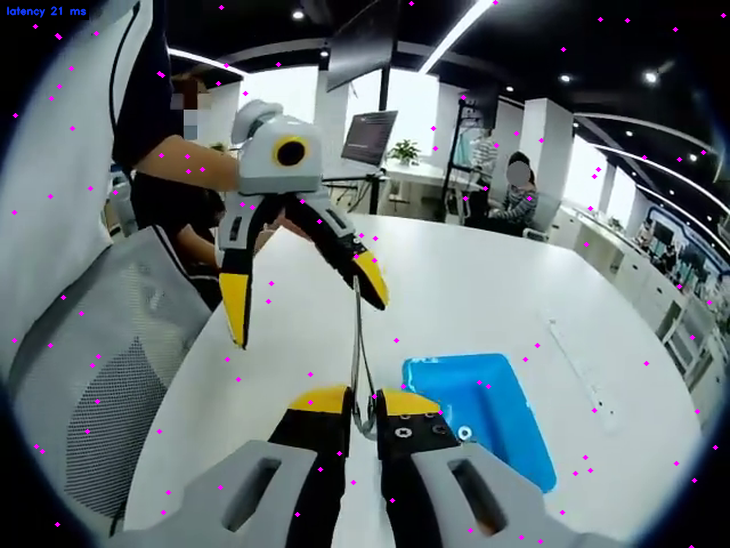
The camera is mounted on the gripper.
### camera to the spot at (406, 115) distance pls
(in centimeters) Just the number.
352.3

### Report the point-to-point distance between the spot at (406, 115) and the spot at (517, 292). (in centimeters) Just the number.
425.7

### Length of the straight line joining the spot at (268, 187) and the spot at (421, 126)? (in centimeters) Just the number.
445.8

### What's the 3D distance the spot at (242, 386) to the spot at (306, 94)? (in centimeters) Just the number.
484.3

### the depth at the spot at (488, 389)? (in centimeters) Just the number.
23.5

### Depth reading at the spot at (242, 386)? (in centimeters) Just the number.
22.3

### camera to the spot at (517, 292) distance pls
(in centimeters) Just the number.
44.3

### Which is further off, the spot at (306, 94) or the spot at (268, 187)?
spot at (306, 94)

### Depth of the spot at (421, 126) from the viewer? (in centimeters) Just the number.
360.9

